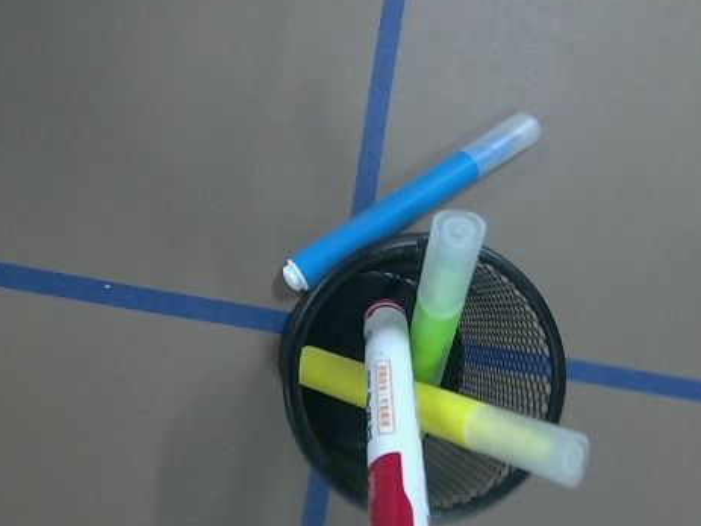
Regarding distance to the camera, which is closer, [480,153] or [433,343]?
[433,343]

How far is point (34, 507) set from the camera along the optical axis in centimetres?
28.8

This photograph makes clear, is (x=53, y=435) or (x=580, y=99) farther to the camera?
(x=580, y=99)

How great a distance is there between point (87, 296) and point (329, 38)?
0.512 ft

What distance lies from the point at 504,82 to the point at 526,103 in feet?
0.047

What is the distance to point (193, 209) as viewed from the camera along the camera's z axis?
306 mm

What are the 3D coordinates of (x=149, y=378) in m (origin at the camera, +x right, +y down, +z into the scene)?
(-0.085, 0.049, 0.298)

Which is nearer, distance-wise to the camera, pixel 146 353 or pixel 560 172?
pixel 146 353

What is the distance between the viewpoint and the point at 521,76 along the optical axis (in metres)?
0.333

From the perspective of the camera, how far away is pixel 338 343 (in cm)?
30.3

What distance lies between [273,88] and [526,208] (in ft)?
0.423

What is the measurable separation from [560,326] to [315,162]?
136 mm

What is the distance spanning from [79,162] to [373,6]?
0.490ft

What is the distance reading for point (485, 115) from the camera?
32.9 centimetres

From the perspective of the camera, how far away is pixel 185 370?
30.1cm

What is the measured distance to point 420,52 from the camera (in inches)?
12.85

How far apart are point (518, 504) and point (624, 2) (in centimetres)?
24.6

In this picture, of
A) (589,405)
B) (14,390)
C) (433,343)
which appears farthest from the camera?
(589,405)

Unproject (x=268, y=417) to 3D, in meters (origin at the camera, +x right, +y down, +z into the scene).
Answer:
(-0.035, 0.067, 0.304)

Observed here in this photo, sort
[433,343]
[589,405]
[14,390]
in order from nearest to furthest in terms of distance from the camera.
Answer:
1. [433,343]
2. [14,390]
3. [589,405]

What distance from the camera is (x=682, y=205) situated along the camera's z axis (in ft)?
1.115

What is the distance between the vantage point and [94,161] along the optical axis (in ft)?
0.989

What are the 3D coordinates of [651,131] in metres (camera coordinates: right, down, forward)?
(0.147, -0.064, 0.340)
